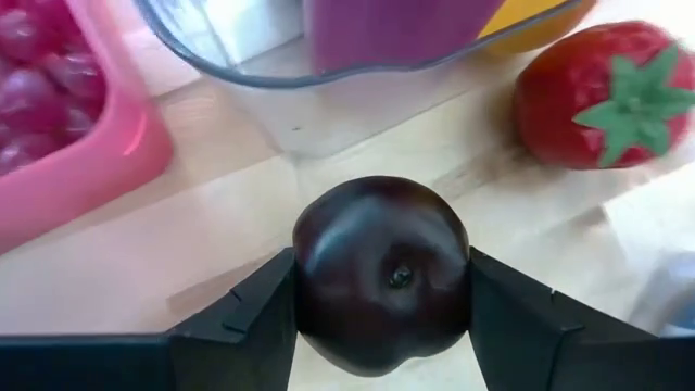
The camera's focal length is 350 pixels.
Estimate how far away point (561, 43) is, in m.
0.150
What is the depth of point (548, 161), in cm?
16.6
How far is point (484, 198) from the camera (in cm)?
18.3
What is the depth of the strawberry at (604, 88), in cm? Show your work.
Real span: about 5.8 cm
Opposite edges: (604, 25), (604, 167)
Span in the image = 167 - 25 = 142 px
Distance = focal length * real span / span in the image = 350 * 5.8 / 142 = 14.3 cm
